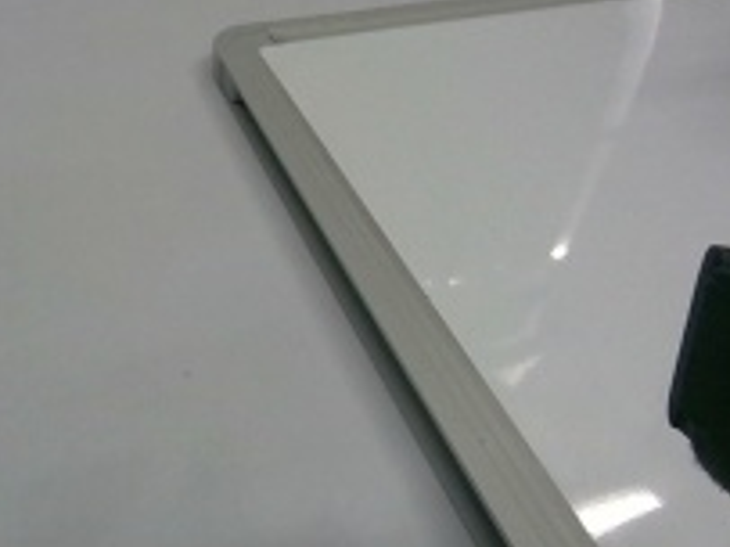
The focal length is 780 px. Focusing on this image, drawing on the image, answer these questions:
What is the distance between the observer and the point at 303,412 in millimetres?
197

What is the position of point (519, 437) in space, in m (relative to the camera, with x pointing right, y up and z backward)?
(0.033, -0.036, -0.185)

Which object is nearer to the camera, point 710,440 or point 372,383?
point 710,440

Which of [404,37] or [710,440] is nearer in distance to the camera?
[710,440]

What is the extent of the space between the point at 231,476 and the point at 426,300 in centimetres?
6.9

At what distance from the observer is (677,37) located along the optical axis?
34.6 cm

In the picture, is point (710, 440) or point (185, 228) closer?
point (710, 440)

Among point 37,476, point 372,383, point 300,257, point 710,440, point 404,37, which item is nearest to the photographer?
point 710,440

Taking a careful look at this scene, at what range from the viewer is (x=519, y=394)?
0.202 meters

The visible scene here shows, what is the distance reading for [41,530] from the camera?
0.542 feet

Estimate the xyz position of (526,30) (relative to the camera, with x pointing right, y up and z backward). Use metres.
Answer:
(0.065, 0.101, -0.338)

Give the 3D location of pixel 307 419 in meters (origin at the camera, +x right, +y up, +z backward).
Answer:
(-0.015, -0.036, -0.196)

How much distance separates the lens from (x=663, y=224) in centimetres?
25.5

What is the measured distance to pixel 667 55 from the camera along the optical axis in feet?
1.091

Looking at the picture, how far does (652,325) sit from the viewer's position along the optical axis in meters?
0.224

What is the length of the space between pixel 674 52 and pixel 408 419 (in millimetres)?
215

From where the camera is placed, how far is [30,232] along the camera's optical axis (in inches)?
9.24

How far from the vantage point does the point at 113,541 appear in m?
0.166

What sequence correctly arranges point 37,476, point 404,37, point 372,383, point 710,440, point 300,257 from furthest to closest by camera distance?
point 404,37 → point 300,257 → point 372,383 → point 37,476 → point 710,440

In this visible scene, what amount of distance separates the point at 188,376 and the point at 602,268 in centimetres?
12.1

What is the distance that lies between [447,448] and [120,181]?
5.56 inches

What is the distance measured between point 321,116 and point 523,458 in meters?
0.145

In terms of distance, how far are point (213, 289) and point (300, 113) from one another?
0.081m
